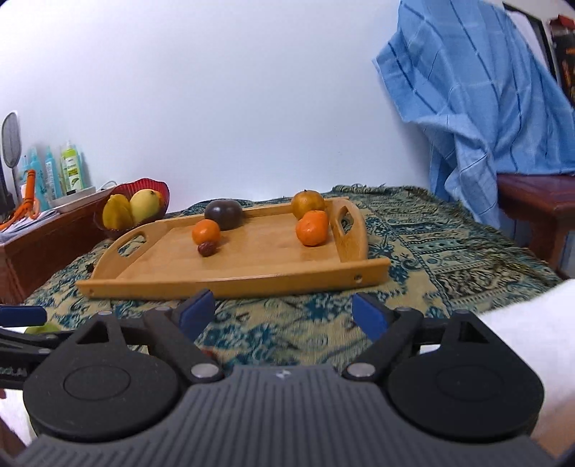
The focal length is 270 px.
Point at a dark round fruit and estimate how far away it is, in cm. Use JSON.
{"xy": [226, 213], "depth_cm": 43.0}
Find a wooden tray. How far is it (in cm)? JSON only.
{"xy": [260, 258], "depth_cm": 32.3}
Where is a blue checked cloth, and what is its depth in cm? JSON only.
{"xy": [460, 73], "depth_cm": 50.3}
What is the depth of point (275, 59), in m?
0.665
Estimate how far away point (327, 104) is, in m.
0.703
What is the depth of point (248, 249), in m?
0.354
